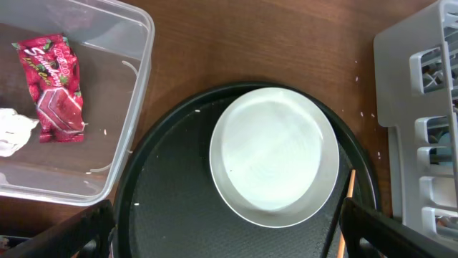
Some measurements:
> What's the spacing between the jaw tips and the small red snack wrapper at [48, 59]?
It measures 30.5 centimetres.
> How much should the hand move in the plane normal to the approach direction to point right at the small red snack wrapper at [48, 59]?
Move the gripper 21.7 centimetres to the left and 2.6 centimetres up.
